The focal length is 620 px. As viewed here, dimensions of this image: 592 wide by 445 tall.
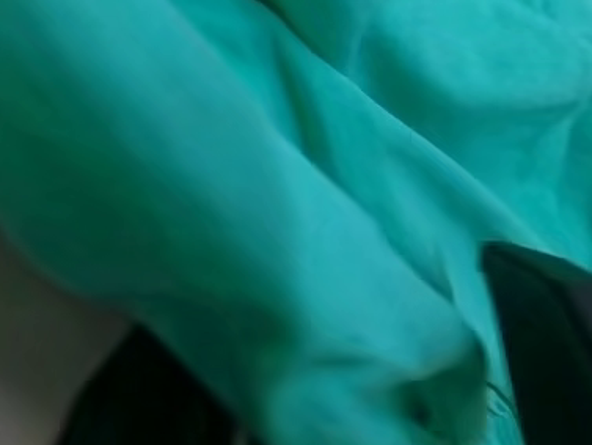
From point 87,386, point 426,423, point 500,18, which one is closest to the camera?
point 87,386

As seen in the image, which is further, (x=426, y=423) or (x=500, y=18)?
(x=500, y=18)

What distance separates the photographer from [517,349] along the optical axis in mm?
78

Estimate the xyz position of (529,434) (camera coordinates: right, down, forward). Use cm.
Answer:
(2.9, 2.6, 7.6)

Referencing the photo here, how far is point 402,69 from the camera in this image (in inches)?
4.07

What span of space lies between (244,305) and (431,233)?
4.6cm

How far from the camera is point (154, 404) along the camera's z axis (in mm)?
63

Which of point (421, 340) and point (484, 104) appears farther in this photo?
point (484, 104)

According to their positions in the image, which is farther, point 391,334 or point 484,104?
point 484,104

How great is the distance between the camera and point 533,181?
133 mm

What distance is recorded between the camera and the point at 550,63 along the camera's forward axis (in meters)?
0.125

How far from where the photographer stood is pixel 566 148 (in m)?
0.137

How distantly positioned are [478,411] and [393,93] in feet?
0.171

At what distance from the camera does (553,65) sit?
12.6 centimetres

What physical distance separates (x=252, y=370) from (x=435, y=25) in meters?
0.072

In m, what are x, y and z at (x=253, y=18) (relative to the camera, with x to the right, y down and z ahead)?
(-0.006, -0.030, 0.090)

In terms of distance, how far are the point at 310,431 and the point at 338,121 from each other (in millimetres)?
45

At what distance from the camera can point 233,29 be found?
8.9 cm

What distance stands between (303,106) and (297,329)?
0.124 feet

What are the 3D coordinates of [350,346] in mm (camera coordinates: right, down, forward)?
(6, 14, 70)

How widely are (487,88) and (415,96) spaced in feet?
0.053

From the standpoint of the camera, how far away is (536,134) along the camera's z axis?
0.127 metres

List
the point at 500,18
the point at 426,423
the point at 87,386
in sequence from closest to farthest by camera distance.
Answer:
the point at 87,386, the point at 426,423, the point at 500,18
